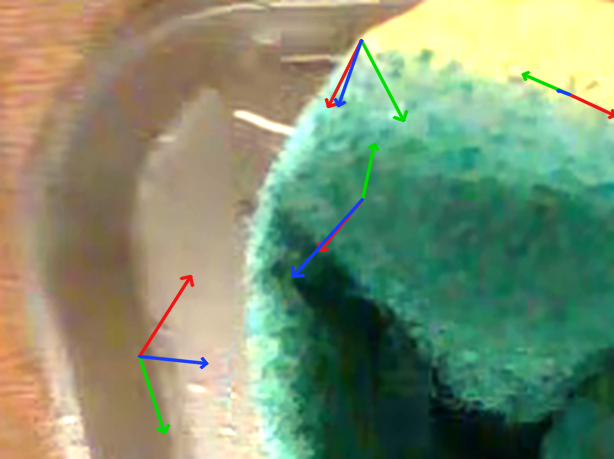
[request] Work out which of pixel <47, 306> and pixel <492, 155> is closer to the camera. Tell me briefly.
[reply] Measured from the camera, the closer of pixel <47, 306> and pixel <492, 155> is pixel <492, 155>.
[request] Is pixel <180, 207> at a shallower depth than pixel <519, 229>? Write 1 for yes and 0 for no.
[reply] 0
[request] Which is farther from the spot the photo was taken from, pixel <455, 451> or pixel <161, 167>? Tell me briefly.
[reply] Of pixel <455, 451> and pixel <161, 167>, the one with the larger depth is pixel <161, 167>.
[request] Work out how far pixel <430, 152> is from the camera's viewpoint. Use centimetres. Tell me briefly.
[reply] Pixel <430, 152> appears at a camera distance of 6.8 centimetres.
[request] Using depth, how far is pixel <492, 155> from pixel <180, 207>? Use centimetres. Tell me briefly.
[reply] A straight line from pixel <492, 155> to pixel <180, 207> would be 13.0 centimetres long.
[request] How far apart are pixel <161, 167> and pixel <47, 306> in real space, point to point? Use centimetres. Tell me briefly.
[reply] Between pixel <161, 167> and pixel <47, 306>, the distance is 3.7 centimetres.
